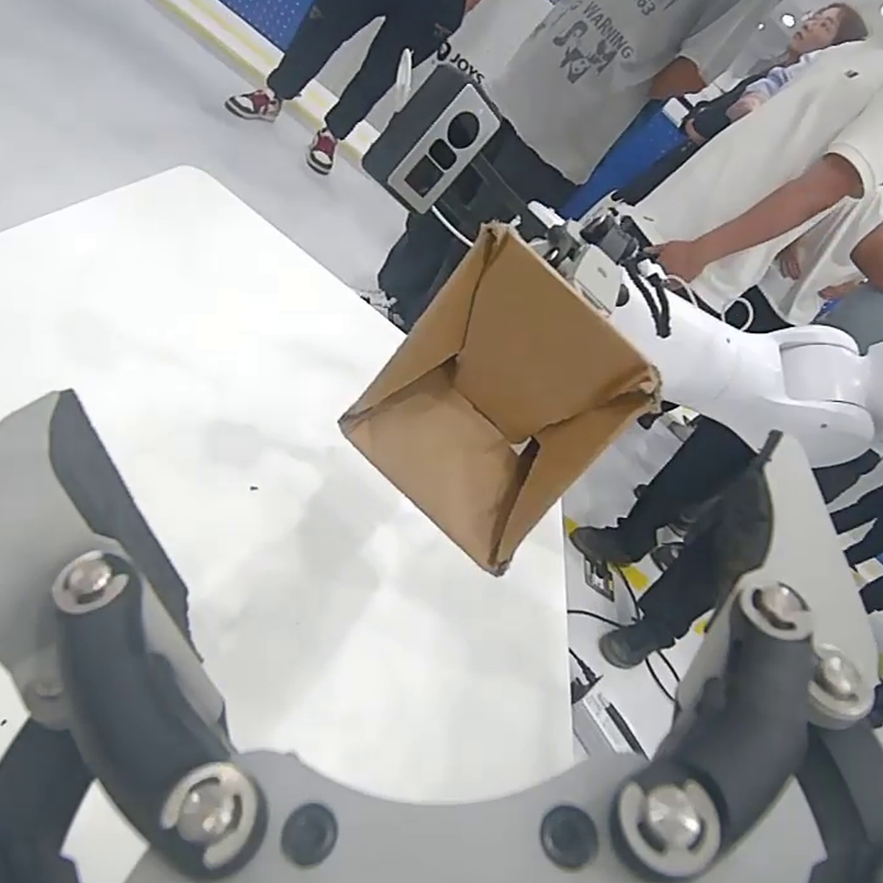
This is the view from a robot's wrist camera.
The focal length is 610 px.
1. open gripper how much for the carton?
8.7 centimetres wide.
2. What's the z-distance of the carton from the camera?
21.8 centimetres.
